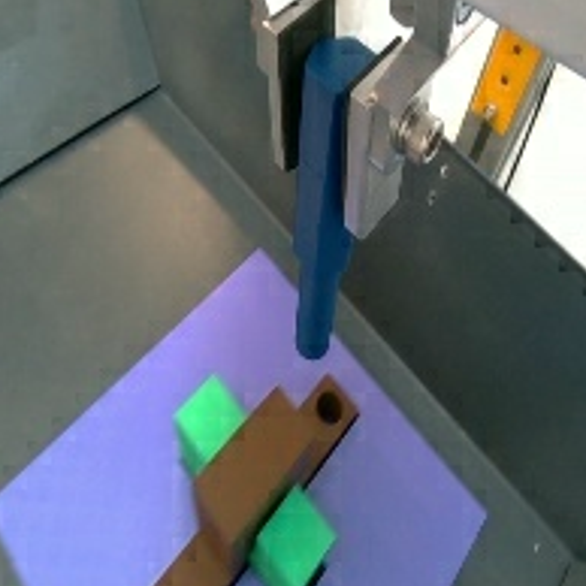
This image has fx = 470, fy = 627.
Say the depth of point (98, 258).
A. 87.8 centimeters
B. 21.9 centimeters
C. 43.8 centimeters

C. 43.8 centimeters

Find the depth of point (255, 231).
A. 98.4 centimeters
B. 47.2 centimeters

B. 47.2 centimeters

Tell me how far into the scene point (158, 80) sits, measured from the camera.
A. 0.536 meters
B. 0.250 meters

A. 0.536 meters

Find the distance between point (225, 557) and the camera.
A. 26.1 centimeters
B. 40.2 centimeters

A. 26.1 centimeters

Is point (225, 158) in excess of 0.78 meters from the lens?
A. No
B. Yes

A. No

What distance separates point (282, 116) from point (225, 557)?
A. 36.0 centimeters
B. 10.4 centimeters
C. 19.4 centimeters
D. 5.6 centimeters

C. 19.4 centimeters

